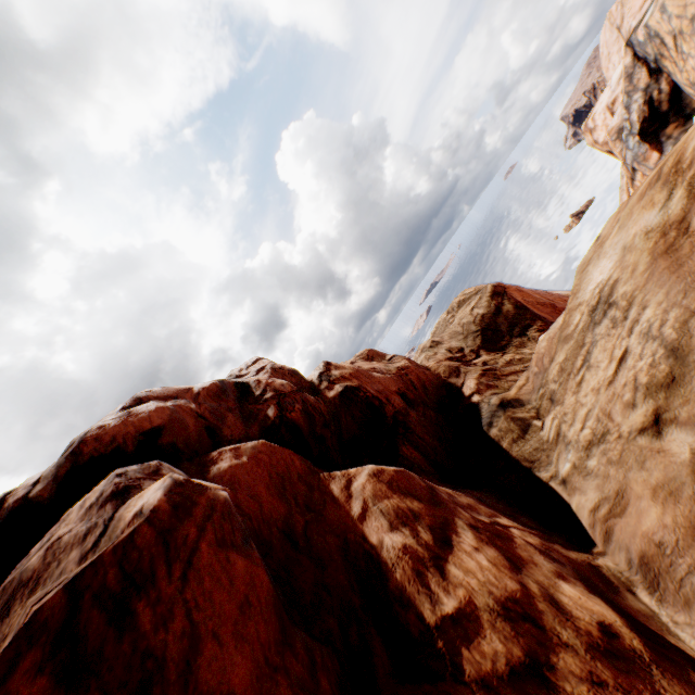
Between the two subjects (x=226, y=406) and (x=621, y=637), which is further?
(x=226, y=406)

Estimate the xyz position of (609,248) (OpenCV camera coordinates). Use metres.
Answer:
(7.00, -2.65, 9.27)

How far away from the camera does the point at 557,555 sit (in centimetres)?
638

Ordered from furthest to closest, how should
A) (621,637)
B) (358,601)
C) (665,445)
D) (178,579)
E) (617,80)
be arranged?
(617,80) → (665,445) → (358,601) → (621,637) → (178,579)

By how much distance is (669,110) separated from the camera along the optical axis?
22.3 m

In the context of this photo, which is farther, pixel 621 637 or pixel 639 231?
pixel 639 231

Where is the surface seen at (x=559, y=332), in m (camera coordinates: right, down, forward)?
(6.70, -0.46, 10.96)

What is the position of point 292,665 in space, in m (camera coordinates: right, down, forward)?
(-0.65, 3.76, 4.11)

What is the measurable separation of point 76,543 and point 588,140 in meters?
49.6

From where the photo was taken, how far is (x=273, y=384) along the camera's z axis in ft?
40.9

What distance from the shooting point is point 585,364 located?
29.5ft

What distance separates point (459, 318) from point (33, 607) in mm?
22054

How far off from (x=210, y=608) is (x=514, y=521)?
705 centimetres

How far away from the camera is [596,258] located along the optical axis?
985cm

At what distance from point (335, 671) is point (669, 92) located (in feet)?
110

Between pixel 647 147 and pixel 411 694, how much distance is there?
3308cm

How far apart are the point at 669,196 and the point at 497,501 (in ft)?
27.6

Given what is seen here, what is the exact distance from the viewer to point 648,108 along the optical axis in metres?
23.2

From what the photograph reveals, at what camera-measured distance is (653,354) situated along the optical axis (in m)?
6.88

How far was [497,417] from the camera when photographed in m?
12.6

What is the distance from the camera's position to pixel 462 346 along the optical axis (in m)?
20.6

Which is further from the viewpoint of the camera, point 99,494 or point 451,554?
point 451,554

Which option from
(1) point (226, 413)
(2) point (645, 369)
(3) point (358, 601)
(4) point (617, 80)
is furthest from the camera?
(4) point (617, 80)
